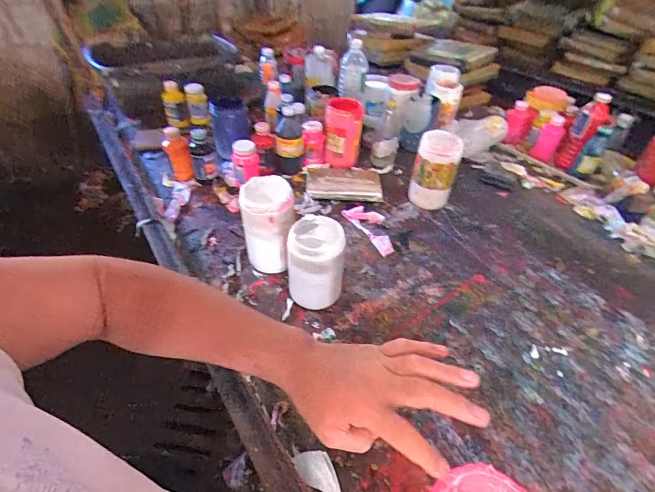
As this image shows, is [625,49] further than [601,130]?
Yes

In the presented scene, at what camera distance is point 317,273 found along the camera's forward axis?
59.5cm

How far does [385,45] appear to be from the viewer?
56.81 inches

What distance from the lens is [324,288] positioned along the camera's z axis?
626mm

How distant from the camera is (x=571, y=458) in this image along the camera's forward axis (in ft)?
1.63

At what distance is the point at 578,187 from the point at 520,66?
0.89 meters

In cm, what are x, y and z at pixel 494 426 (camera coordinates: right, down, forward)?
(23.7, 25.5, 52.2)

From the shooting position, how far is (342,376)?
35.6 cm

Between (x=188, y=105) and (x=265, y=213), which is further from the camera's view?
(x=188, y=105)

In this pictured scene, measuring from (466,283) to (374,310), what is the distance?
201 millimetres

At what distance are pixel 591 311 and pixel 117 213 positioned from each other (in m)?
2.47

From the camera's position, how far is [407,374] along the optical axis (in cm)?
34.8

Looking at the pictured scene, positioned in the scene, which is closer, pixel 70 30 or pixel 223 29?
pixel 70 30

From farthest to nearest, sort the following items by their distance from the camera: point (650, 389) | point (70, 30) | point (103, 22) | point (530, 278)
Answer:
point (103, 22) → point (70, 30) → point (530, 278) → point (650, 389)

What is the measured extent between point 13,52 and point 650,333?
9.893 ft

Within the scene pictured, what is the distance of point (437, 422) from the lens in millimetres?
524

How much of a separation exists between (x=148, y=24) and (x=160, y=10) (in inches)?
5.07

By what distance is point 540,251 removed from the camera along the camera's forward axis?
0.80 m

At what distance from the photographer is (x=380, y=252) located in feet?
2.54

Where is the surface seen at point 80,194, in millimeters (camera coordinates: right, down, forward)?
(-1546, -325, 2308)

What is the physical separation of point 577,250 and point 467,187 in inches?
11.66

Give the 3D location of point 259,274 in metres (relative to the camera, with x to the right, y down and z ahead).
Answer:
(-0.134, 0.056, 0.723)

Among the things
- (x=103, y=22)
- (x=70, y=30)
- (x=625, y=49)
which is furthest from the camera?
(x=103, y=22)
